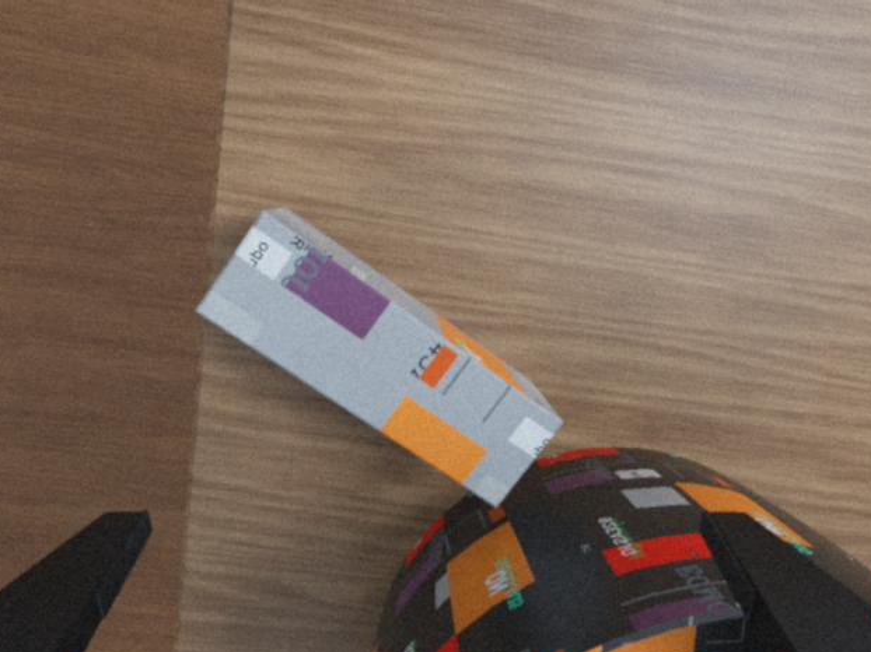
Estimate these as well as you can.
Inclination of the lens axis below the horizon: 77 deg
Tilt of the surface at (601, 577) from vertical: 1 deg
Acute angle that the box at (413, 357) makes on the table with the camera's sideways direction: 36 deg
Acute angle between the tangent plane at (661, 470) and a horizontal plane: 85 deg
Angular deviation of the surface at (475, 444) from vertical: 90 deg
